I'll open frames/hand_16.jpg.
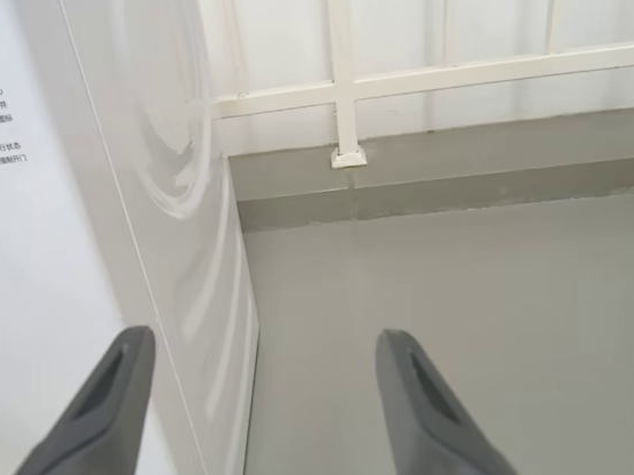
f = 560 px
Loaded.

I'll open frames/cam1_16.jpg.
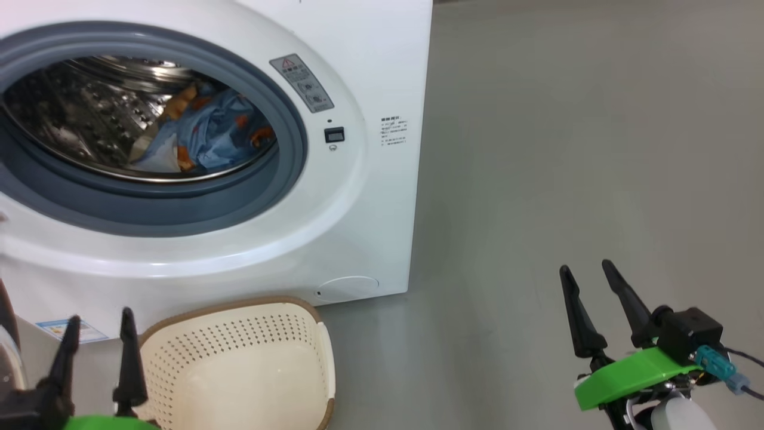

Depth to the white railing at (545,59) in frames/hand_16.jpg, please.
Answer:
1026 mm
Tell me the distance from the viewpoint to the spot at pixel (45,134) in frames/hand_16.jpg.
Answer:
256 mm
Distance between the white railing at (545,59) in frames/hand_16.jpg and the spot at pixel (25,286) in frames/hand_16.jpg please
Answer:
976 mm
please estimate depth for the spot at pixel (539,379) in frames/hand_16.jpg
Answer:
683 mm
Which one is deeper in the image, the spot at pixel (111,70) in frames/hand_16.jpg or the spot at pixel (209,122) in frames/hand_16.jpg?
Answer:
The spot at pixel (209,122) in frames/hand_16.jpg
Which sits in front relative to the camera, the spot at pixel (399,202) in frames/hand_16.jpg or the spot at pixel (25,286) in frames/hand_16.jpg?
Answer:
The spot at pixel (25,286) in frames/hand_16.jpg
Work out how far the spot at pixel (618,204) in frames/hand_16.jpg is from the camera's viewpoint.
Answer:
994 mm
